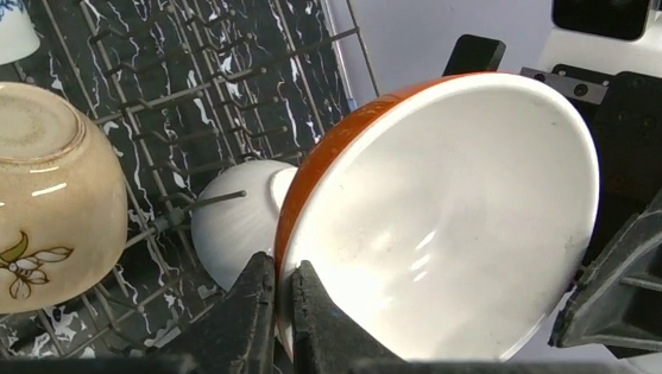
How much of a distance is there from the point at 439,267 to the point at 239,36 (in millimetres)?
428

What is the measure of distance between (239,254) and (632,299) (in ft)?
0.763

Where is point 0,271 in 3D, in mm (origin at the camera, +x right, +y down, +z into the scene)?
(-136, 35, 199)

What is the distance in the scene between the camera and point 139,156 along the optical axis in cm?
42.1

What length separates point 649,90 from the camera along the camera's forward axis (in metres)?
0.225

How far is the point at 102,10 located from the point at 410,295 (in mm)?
356

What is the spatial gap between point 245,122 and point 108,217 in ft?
1.025

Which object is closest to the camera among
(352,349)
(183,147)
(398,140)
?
(352,349)

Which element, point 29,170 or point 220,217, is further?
point 220,217

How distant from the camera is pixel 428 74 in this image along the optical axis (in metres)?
0.748

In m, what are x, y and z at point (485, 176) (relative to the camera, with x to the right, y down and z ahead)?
(0.054, -0.004, 0.186)

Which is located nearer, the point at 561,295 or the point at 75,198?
the point at 561,295

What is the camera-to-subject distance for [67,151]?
0.219 meters

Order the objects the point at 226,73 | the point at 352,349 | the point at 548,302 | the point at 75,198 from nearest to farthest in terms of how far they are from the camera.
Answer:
the point at 352,349 < the point at 548,302 < the point at 75,198 < the point at 226,73

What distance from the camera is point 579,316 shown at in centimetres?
16.4

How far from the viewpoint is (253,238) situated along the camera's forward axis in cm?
34.7

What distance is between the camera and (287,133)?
0.606 m

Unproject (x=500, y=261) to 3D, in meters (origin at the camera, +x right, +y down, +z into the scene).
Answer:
(0.063, 0.028, 0.196)

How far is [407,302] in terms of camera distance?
0.193 m

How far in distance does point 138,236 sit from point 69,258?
0.196 metres

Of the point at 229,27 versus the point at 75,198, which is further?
the point at 229,27

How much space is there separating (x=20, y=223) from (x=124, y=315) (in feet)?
0.695

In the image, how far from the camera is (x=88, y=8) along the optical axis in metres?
0.396
